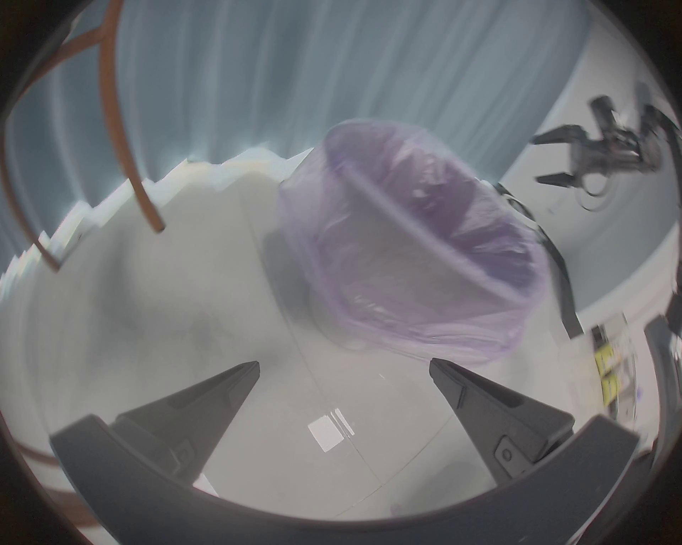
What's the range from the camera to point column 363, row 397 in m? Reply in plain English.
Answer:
That's 0.244 m.
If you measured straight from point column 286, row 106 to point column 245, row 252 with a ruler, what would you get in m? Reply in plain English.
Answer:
Somewhere around 0.388 m.
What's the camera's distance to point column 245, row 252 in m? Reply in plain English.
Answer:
The camera is 0.322 m from point column 245, row 252.
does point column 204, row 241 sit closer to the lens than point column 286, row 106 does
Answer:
yes
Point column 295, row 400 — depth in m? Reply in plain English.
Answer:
0.218 m from the camera.
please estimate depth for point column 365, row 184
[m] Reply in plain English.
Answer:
Maybe 0.088 m.
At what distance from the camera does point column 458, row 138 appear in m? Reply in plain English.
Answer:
0.741 m or so.
